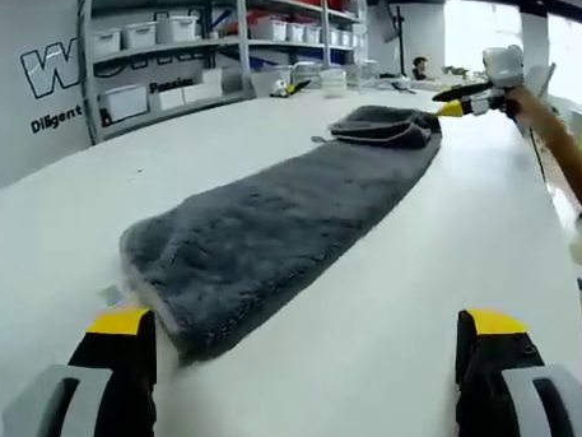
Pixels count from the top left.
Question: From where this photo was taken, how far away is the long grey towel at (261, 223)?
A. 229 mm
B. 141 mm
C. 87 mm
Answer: A

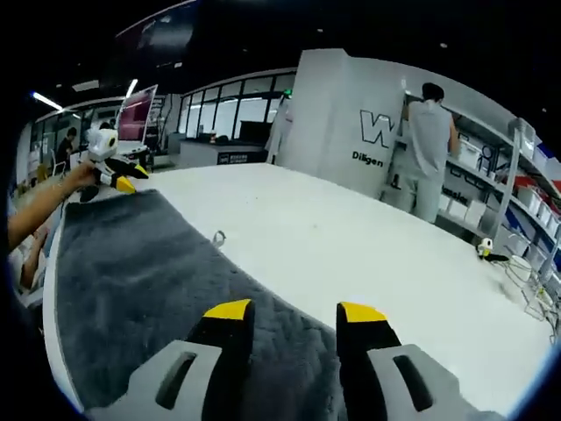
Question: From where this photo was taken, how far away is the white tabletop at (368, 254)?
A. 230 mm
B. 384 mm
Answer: B

